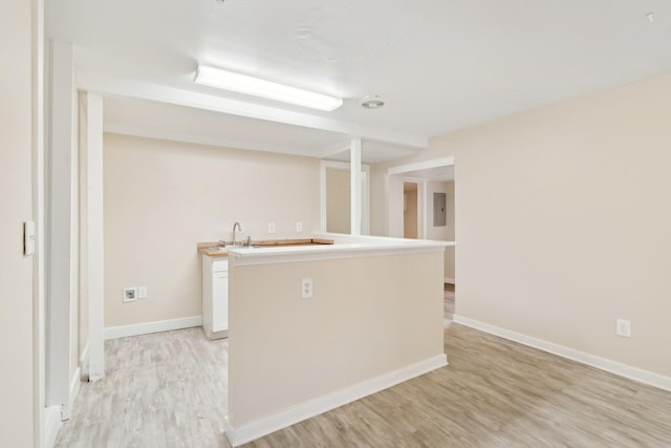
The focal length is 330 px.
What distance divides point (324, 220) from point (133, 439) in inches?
132

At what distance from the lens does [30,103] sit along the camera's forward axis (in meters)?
1.17

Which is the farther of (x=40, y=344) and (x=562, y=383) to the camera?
(x=562, y=383)

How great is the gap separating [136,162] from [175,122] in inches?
27.2

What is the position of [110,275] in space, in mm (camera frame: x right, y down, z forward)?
(-2308, 527, 3410)

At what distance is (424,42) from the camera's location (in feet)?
6.58

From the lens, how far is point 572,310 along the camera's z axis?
293 centimetres

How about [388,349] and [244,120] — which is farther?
[244,120]

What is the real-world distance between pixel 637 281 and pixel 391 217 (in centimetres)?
310

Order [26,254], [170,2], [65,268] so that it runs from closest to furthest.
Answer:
[26,254] → [170,2] → [65,268]

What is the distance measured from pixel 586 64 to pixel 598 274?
1656 mm

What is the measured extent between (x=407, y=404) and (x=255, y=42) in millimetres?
2490

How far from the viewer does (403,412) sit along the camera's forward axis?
83.3 inches

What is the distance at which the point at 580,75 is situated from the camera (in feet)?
8.02

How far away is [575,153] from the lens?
291 centimetres

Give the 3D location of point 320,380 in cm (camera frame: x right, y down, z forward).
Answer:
(-10, 101, 214)

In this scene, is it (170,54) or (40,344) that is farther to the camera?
(170,54)

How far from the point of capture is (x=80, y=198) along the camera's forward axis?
2602mm

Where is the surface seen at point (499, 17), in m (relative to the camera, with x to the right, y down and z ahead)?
(0.87, -1.10, 1.77)

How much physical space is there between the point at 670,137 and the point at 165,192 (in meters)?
4.49

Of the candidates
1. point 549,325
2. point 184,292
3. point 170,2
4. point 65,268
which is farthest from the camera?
point 184,292

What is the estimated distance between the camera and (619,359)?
265 cm

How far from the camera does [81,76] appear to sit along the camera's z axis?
2377 mm
